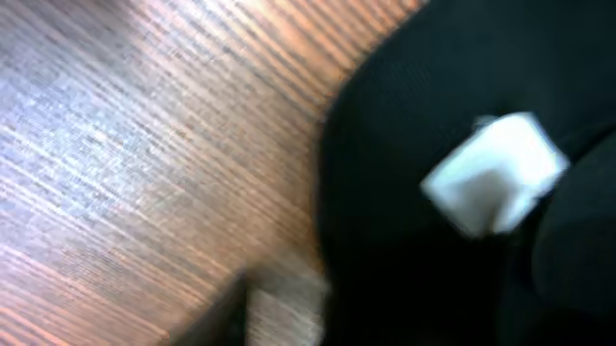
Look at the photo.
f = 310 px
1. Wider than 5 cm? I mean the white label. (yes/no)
no
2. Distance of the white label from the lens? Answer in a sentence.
Looking through the camera, the white label is about 8.6 cm away.
